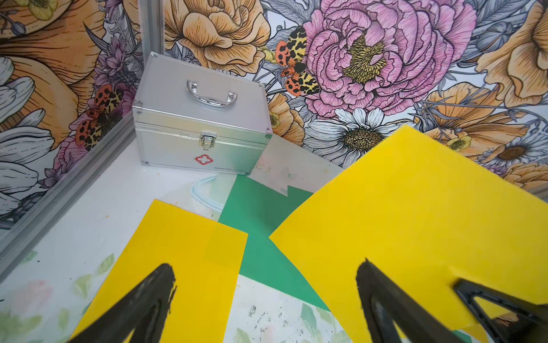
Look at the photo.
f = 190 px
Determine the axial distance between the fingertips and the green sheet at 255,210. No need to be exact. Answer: About 31 cm.
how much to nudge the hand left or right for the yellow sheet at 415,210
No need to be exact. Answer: Right: 16 cm.
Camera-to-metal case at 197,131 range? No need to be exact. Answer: About 36 cm.
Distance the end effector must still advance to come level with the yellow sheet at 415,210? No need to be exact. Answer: About 10 cm.
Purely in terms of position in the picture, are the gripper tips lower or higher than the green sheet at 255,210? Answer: Lower.
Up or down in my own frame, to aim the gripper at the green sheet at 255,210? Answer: Down.
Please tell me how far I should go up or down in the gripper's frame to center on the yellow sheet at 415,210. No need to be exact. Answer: Down: 5 cm.
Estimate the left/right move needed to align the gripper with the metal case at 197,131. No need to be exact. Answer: Left: 13 cm.
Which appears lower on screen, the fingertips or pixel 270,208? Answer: The fingertips.
